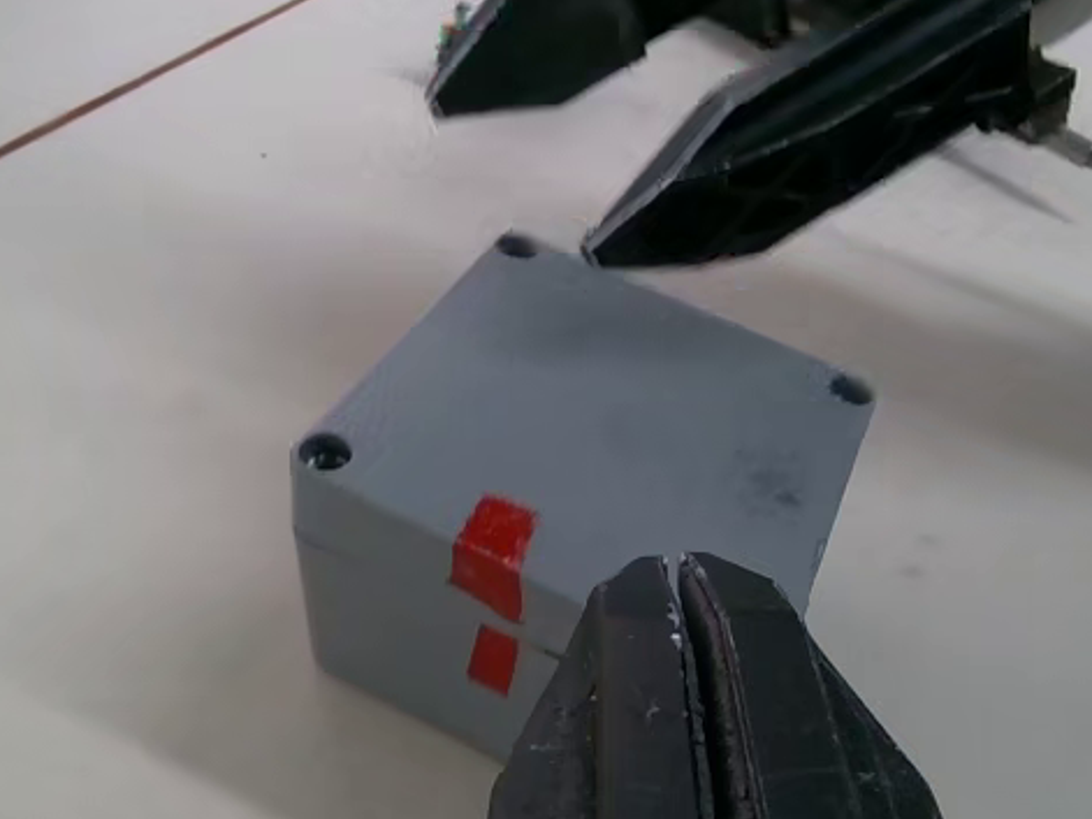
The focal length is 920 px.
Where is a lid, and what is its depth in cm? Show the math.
Location: (610, 409)
Opposite edges: (373, 372), (817, 560)
Span in pixels = √((817 − 373)² + (560 − 372)²) = 482 px
True span ≈ 7.4 cm
Distance from the camera = focal length × true span / span in pixels = 920 × 7.4 / 482 = 14.1 cm
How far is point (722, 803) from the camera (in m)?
0.064
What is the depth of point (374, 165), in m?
0.272
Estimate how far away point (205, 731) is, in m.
0.157
